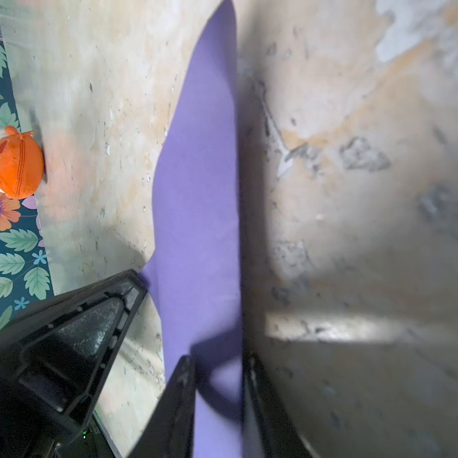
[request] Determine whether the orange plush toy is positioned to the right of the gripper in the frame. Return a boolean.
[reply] false
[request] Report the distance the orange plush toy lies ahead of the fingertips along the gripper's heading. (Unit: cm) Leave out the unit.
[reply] 27.8
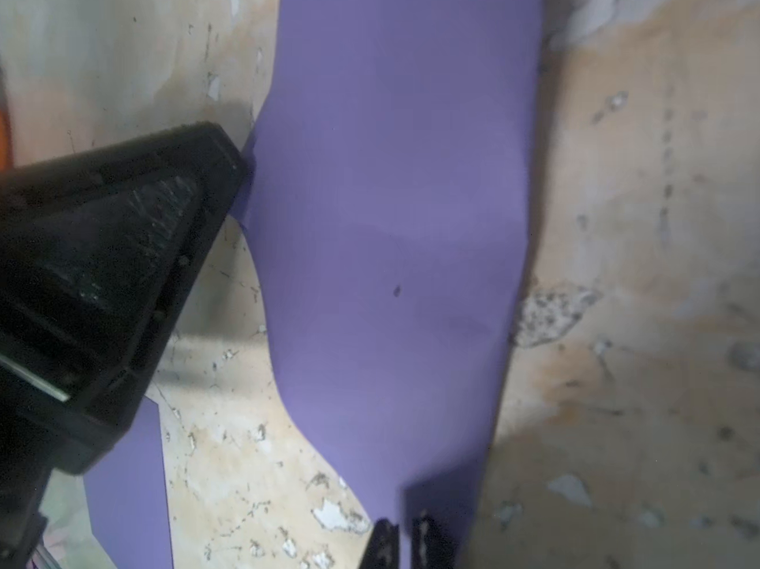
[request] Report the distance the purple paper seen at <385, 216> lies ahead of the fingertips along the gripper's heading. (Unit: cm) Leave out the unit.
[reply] 2.7
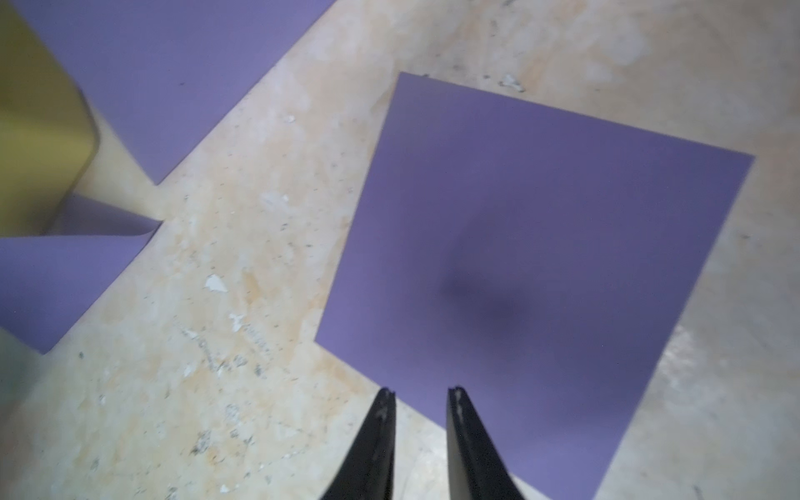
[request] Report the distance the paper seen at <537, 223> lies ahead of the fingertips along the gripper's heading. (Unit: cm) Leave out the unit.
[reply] 5.1
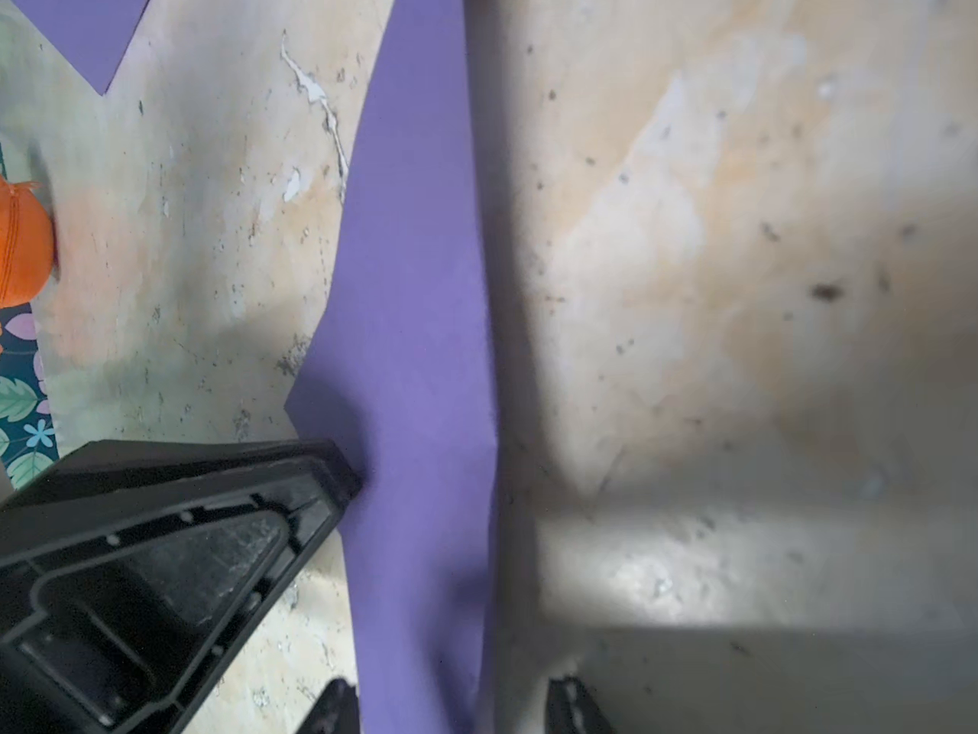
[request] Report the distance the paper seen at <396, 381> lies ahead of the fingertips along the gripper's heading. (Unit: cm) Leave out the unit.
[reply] 4.7
